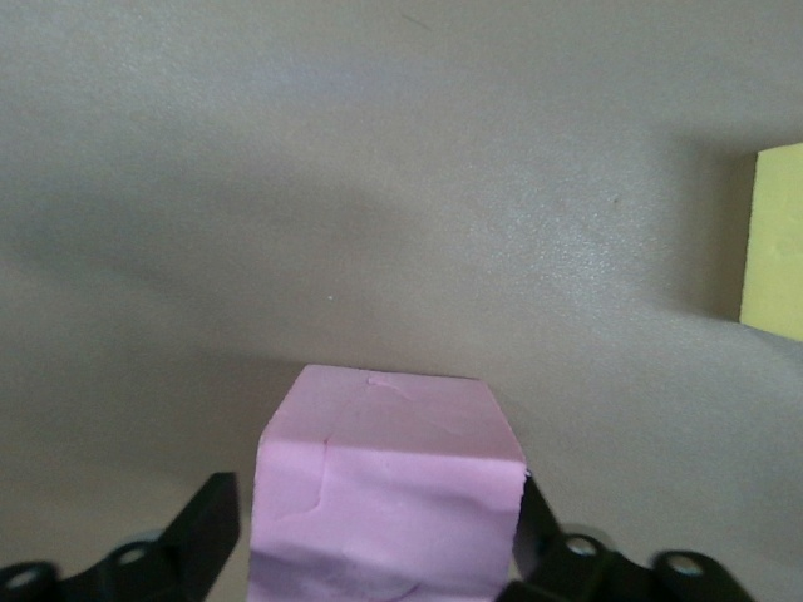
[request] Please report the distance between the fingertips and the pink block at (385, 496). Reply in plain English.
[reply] About 0.060 m from the pink block at (385, 496).
